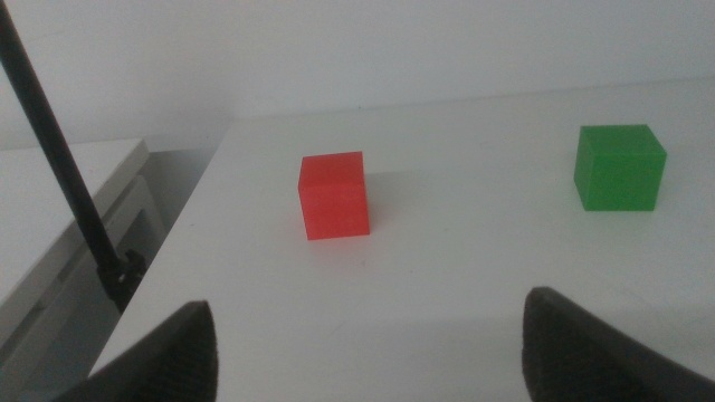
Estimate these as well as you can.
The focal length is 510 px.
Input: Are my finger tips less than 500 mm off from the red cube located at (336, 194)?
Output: yes
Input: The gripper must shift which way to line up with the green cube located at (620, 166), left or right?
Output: right
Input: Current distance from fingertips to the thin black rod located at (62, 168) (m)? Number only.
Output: 0.399
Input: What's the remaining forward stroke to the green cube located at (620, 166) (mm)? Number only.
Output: 268
